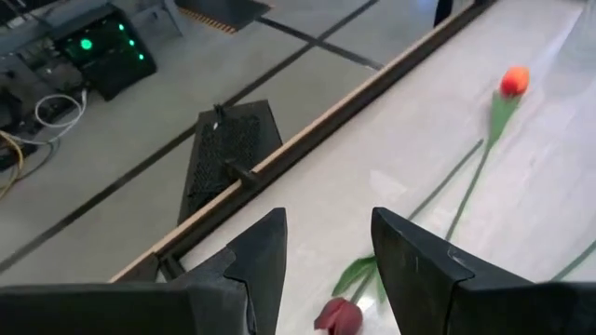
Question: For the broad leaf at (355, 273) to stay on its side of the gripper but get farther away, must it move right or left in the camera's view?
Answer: Right

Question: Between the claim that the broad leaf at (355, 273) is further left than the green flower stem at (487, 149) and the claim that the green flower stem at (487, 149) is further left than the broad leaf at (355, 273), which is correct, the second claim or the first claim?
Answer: The first claim

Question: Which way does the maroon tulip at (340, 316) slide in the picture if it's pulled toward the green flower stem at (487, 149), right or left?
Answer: Right

